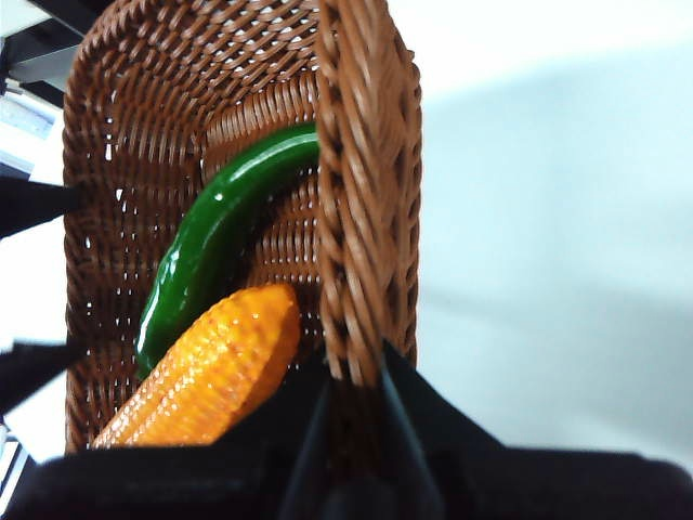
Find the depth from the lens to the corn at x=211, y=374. 16 centimeters
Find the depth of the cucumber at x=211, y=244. 21 centimeters
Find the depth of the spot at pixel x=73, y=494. 5 centimeters
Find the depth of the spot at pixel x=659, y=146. 27 centimeters
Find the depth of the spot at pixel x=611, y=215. 27 centimeters
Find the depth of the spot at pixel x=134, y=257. 25 centimeters
